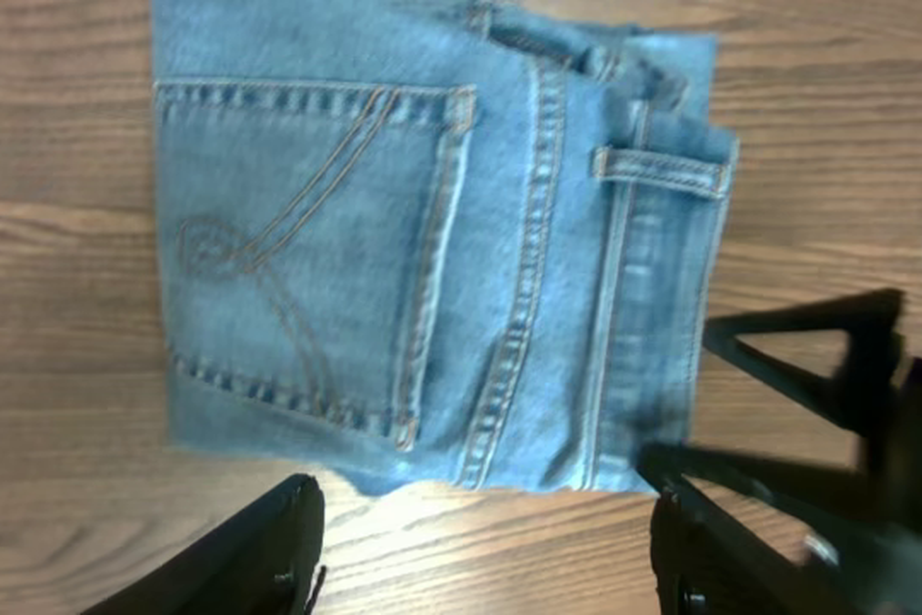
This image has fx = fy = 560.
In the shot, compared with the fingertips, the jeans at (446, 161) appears higher.
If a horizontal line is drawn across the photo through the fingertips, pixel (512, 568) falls below it.
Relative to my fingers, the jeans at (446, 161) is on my left.
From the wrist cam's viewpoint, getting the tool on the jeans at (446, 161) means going up.
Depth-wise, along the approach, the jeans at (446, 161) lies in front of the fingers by 5.9 inches.
